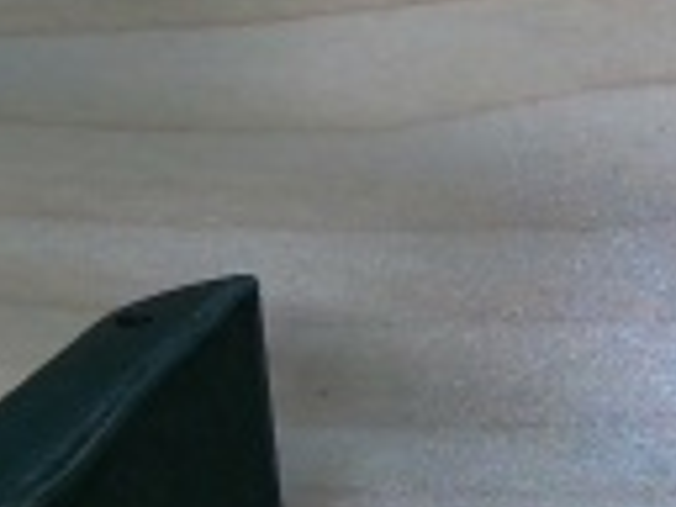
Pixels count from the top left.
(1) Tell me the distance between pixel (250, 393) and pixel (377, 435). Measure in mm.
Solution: Between pixel (250, 393) and pixel (377, 435), the distance is 38 millimetres.
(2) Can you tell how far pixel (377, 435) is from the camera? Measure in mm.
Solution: The range from the camera to pixel (377, 435) is 144 millimetres.
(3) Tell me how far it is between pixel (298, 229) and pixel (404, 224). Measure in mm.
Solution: Taking depth into account, pixel (298, 229) and pixel (404, 224) are 14 millimetres apart.
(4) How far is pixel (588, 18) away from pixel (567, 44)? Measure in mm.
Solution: A straight line from pixel (588, 18) to pixel (567, 44) would be 6 millimetres long.
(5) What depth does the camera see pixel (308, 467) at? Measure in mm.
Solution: The distance between the lens and pixel (308, 467) is 145 millimetres.
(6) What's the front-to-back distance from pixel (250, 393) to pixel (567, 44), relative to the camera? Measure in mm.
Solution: The camera's distance to pixel (567, 44) is greater than its distance to pixel (250, 393) by 53 millimetres.
